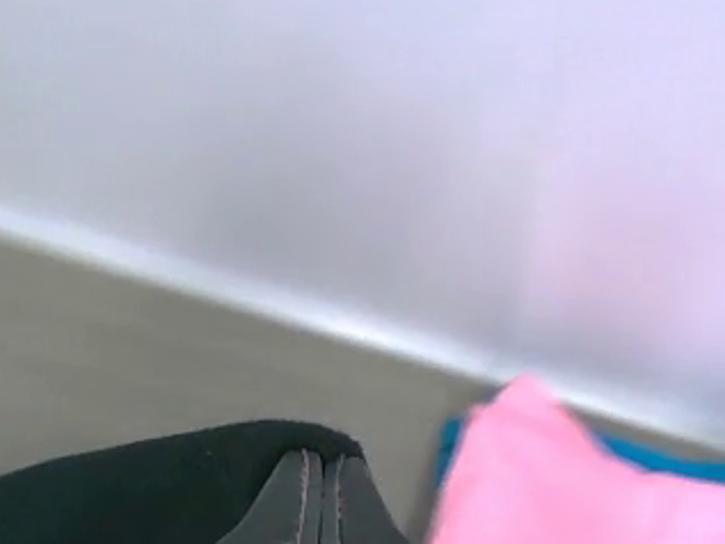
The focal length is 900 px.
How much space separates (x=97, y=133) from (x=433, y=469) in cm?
30.7

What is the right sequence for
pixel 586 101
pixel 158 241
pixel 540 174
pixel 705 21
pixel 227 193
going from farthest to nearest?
1. pixel 158 241
2. pixel 227 193
3. pixel 540 174
4. pixel 586 101
5. pixel 705 21

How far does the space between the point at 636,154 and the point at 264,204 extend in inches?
9.12

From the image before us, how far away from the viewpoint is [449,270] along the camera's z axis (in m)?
0.57

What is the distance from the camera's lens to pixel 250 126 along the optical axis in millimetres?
514

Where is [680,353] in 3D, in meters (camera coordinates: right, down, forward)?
(0.204, 0.053, 0.578)

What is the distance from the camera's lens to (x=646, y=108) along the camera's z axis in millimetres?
425

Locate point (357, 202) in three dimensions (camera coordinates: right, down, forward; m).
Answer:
(-0.003, -0.041, 0.542)

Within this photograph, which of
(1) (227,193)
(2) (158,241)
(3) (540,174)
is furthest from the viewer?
(2) (158,241)

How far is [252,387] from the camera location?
62.1 cm

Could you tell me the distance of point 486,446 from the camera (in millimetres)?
547

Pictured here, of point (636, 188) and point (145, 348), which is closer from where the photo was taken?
point (636, 188)

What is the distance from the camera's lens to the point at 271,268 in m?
0.63

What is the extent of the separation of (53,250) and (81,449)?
16.4cm

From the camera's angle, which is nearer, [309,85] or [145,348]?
[309,85]

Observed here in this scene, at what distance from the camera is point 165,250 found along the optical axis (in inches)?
25.65

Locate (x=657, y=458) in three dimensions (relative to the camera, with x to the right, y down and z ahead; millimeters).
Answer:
(196, 124, 589)

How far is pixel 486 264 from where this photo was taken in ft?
1.83

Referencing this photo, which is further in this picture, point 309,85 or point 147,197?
point 147,197

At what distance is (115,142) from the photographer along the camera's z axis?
22.16 inches

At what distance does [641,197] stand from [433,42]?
0.451 ft

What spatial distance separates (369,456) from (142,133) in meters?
0.25

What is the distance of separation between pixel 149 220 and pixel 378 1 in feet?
0.89
